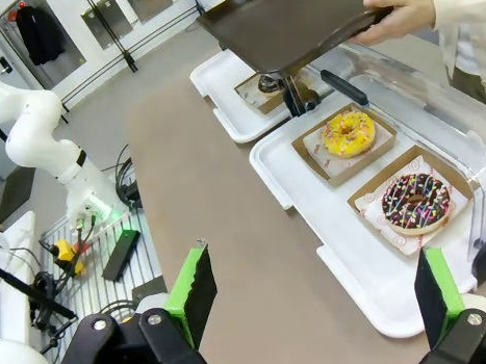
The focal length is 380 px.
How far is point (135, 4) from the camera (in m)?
3.662
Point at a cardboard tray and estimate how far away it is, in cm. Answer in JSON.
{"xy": [298, 144], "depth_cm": 67.2}
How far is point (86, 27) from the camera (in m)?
3.526
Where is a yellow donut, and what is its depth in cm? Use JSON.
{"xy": [349, 134], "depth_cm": 63.4}
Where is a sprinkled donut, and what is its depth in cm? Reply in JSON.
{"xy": [415, 202], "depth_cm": 48.8}
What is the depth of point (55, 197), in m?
2.578
